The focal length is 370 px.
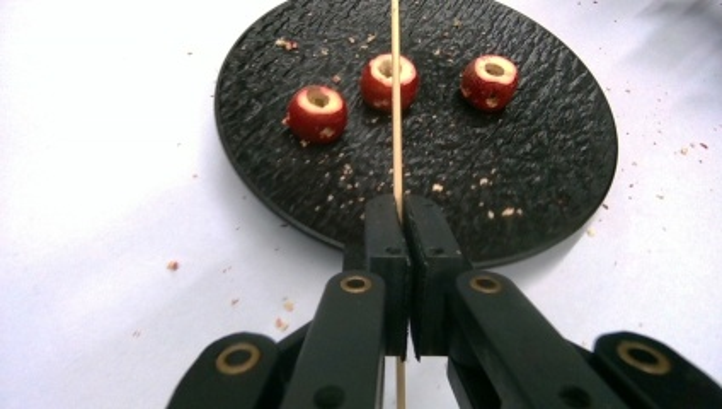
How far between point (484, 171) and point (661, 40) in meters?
0.217

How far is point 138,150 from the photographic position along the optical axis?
0.623 ft

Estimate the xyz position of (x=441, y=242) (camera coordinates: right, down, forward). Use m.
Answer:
(0.017, 0.008, 0.079)

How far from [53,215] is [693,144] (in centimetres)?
34.8

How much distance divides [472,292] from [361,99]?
161 mm

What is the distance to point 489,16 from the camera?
0.243 m

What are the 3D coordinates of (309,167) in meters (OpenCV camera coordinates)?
(-0.025, -0.017, 0.174)

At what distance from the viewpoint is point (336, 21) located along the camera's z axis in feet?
0.769

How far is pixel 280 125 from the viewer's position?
0.187m

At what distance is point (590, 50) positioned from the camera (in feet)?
0.867

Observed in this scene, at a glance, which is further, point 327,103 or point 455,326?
point 327,103

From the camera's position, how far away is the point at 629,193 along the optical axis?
0.198m

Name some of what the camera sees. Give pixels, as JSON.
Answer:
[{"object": "thin wooden skewer", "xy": [397, 103]}]

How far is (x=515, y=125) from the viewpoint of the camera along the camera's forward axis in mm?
204

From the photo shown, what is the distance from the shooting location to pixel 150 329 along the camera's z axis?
0.145 meters

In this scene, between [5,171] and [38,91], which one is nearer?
[5,171]

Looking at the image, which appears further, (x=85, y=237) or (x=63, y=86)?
(x=63, y=86)

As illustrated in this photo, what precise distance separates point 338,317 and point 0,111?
24.3 centimetres
